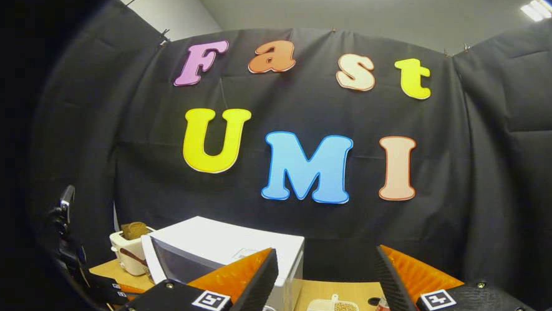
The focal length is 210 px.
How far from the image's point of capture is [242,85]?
88.9cm

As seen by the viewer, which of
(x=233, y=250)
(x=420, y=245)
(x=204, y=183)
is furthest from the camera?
(x=204, y=183)

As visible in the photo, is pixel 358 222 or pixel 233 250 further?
pixel 358 222

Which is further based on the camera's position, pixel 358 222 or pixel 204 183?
pixel 204 183

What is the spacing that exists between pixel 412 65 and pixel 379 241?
0.964 meters

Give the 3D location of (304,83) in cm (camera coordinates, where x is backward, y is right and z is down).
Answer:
(-83.7, 11.3, -36.3)

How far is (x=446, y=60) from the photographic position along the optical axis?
0.674 m

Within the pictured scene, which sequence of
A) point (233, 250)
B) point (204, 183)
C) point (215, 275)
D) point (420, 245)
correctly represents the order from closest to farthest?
point (215, 275) < point (233, 250) < point (420, 245) < point (204, 183)

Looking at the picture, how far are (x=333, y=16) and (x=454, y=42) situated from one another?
34.08 inches

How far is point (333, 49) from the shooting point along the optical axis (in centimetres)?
85.4

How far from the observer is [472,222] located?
42.1cm

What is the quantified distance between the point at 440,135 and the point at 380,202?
43.7cm

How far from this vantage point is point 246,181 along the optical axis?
81.6cm

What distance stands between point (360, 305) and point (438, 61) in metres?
1.328

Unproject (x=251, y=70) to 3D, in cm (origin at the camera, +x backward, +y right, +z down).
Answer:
(-89.7, -14.3, -46.2)

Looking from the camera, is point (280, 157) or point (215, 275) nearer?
point (215, 275)

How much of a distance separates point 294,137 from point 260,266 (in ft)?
2.334

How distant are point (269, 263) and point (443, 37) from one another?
5.405 ft

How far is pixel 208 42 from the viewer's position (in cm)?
94.8

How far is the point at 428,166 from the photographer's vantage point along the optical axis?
25.31 inches

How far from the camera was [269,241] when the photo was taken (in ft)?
1.735

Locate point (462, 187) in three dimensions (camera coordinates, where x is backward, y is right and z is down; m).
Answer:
(-0.518, 0.717, 0.136)

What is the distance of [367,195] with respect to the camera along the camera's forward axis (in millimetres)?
697
